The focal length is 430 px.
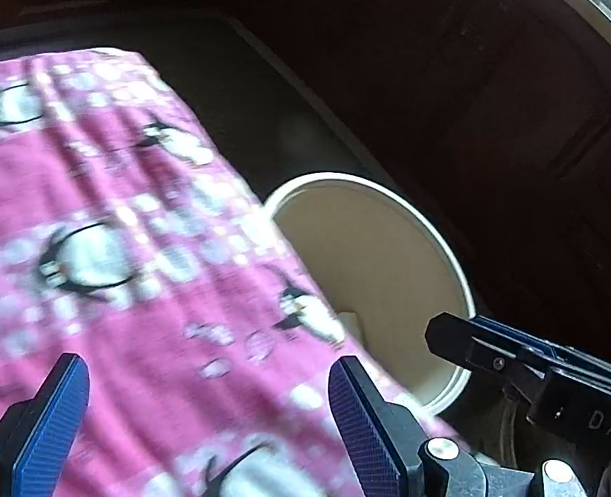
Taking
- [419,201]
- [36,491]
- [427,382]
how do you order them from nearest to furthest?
[36,491] → [427,382] → [419,201]

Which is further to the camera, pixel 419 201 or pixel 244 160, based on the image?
pixel 419 201

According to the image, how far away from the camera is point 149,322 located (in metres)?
0.202

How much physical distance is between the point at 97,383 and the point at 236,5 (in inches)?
60.91

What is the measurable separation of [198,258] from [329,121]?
3.841 ft

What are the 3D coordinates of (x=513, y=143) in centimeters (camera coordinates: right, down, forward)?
(51.2, -24.8, 93.6)

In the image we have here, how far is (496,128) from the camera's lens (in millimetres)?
955

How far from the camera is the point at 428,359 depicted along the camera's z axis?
0.493 m

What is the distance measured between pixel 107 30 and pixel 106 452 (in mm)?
1405

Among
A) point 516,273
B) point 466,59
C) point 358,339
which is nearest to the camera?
point 358,339

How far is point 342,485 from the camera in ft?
0.591

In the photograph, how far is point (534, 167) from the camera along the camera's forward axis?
0.919m

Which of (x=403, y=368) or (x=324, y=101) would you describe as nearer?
(x=403, y=368)

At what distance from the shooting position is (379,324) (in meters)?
0.593

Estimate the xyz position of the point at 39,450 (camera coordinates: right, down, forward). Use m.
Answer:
(-0.052, 0.042, 0.068)

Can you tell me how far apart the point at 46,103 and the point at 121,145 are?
0.223 ft

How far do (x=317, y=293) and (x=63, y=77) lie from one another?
241mm

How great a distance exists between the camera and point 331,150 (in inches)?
50.05

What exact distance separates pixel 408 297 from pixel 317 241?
0.139 m

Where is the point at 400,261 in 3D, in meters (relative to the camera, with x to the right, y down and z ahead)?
(0.122, 0.016, 0.541)

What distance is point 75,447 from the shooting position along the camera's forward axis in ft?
0.503

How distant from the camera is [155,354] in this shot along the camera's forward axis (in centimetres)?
19.4

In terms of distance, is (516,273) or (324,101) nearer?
(516,273)
